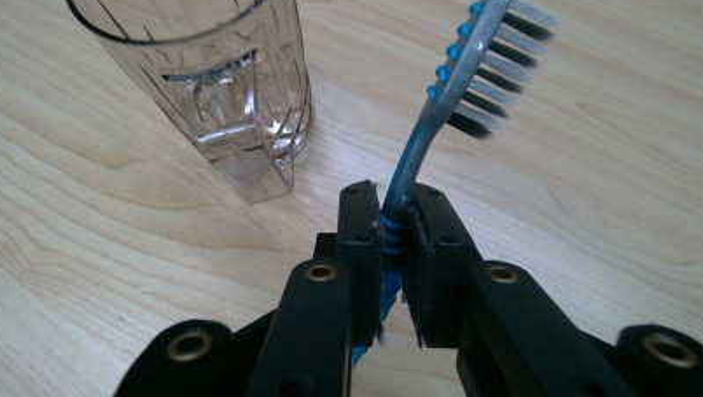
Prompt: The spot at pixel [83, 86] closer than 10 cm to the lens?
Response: Nope

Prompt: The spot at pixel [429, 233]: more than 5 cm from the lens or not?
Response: Yep

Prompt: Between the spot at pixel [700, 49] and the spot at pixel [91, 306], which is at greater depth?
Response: spot at pixel [700, 49]

